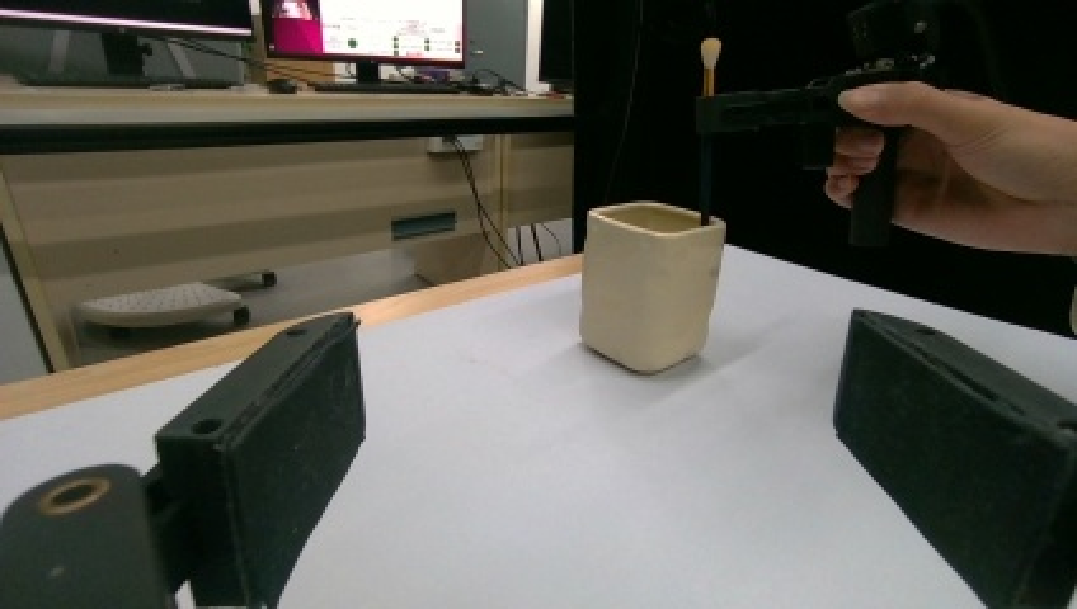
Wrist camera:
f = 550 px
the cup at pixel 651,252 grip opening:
96 millimeters
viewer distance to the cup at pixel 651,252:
361 millimeters
